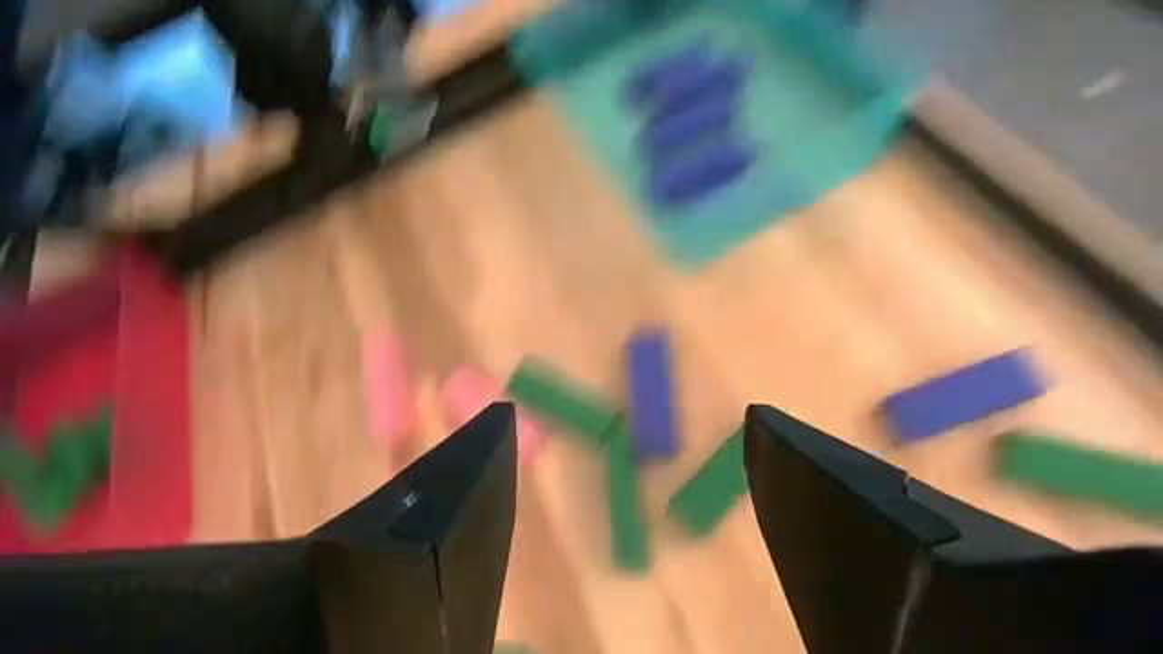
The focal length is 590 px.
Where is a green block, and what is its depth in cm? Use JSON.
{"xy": [713, 491], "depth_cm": 31.4}
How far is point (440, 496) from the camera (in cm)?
7.0
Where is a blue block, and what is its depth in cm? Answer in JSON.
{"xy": [984, 389], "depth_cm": 30.3}
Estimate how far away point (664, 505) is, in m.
0.33
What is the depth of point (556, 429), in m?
0.37
